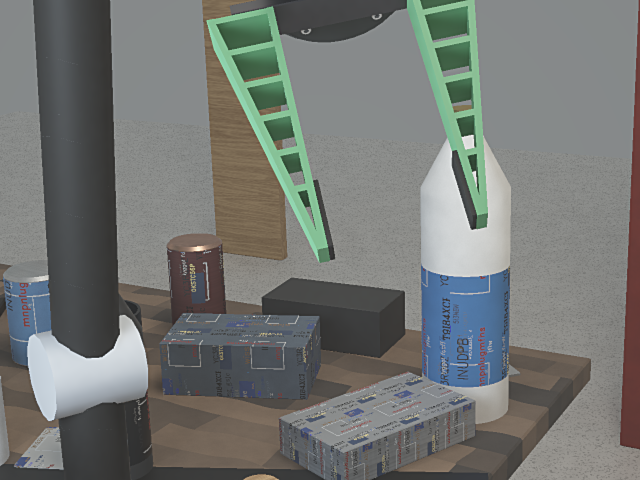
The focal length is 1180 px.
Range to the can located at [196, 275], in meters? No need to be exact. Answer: Along the camera's viewing axis, the can located at [196, 275] is 1.4 metres out.
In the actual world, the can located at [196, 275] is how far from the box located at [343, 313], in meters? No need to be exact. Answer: A string stretched from the can located at [196, 275] to the box located at [343, 313] would measure 0.2 metres.
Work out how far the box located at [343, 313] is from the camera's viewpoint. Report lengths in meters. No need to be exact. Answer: Relative to the camera, the box located at [343, 313] sits at a depth of 1.4 metres.
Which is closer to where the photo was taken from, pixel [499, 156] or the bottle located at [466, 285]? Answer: Of the bottle located at [466, 285] and pixel [499, 156], the one nearer the lens is the bottle located at [466, 285].
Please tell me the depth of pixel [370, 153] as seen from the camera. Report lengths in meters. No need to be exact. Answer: The depth of pixel [370, 153] is 5.6 metres.
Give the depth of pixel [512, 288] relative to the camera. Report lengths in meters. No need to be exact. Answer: The range from the camera to pixel [512, 288] is 3.7 metres.
